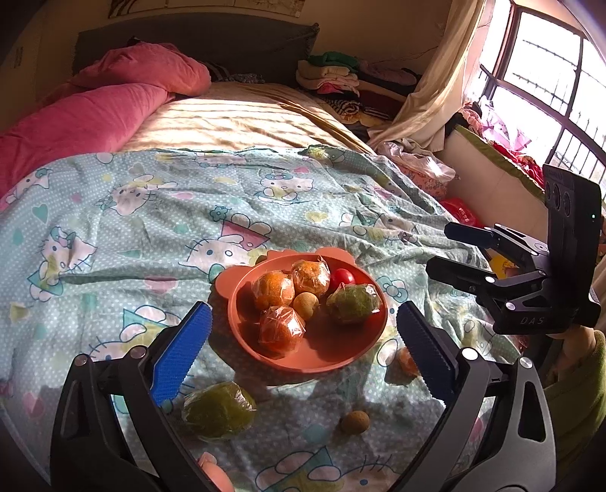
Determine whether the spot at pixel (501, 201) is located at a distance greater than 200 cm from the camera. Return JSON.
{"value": false}
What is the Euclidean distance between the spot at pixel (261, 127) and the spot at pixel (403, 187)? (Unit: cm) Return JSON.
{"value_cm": 41.9}
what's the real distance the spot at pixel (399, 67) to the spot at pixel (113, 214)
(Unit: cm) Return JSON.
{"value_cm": 227.7}
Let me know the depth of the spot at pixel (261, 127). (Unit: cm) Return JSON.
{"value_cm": 60.7}
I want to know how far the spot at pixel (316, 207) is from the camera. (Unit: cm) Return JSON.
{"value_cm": 35.6}
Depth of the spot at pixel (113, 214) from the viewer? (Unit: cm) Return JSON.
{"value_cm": 23.3}
